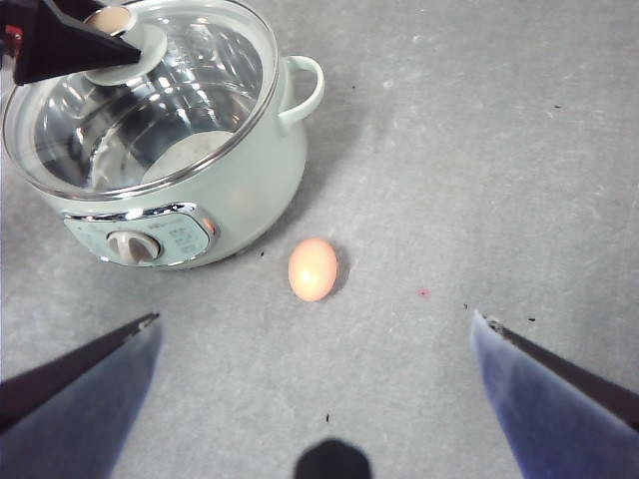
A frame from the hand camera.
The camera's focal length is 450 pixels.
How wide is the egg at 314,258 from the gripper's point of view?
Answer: 4.2 centimeters.
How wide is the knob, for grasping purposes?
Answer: 3.9 centimeters.
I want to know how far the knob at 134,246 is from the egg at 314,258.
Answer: 14.5 centimeters.
